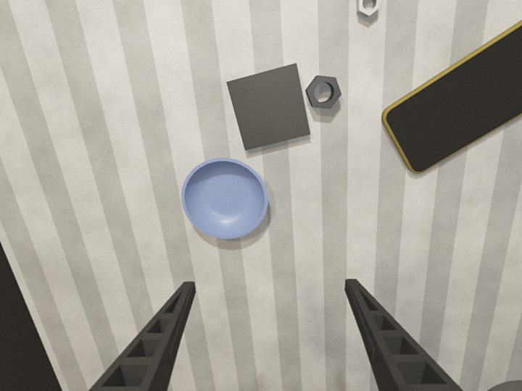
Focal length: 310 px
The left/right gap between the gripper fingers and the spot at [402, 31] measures 111 millimeters right.
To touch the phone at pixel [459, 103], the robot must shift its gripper 165 millimeters right, 61 millimeters up and 167 millimeters forward.
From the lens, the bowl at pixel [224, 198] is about 303 millimeters away.
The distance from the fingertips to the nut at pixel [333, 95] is 185 millimeters.
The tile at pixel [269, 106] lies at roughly 268 millimeters from the camera.
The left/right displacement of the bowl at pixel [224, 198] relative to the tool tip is 42 millimeters left.
